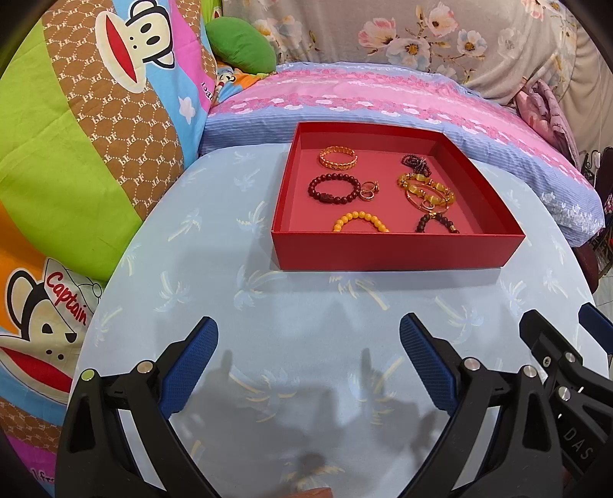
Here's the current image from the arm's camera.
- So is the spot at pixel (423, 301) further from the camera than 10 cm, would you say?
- Yes
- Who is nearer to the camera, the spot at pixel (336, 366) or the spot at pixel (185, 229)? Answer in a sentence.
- That's the spot at pixel (336, 366).
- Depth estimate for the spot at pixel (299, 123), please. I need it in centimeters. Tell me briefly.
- Looks like 32.2 cm.
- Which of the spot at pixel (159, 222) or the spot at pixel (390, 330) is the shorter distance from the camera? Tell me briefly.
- The spot at pixel (390, 330), by the look of it.
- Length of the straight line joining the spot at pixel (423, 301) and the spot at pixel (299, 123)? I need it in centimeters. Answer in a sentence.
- It's about 29.5 cm.
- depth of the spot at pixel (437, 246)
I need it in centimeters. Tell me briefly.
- 17.0 cm or so.
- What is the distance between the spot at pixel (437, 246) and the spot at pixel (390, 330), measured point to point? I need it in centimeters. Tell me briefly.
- Around 7.7 cm.
